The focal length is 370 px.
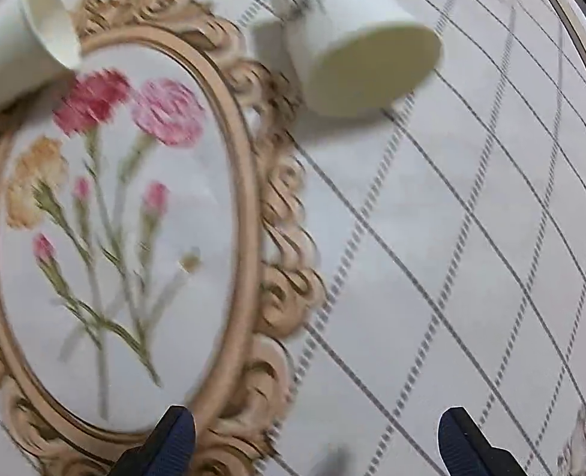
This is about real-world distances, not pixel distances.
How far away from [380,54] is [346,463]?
205mm

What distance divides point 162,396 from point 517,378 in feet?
0.682

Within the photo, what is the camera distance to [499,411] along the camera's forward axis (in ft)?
0.594

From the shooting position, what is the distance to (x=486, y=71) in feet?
0.750

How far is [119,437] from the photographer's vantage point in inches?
6.12

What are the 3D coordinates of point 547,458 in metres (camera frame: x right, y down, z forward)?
(0.181, 0.145, 0.179)

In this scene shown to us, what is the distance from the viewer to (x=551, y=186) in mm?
217

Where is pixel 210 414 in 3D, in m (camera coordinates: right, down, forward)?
(-0.042, 0.085, 0.164)

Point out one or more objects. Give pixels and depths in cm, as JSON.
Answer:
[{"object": "round table", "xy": [469, 266], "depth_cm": 19.5}, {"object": "oval flower medallion", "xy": [121, 242], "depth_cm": 17.5}]

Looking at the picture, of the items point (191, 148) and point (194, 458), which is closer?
point (194, 458)

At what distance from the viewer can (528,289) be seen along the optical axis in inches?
7.83

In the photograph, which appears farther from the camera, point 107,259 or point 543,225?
point 543,225

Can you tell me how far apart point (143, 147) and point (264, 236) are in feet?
0.275

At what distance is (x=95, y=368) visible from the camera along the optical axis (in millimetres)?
161

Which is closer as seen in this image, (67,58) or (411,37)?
(411,37)

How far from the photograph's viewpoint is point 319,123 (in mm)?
200

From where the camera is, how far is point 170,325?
0.170 metres

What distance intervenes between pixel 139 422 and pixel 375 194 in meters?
0.172
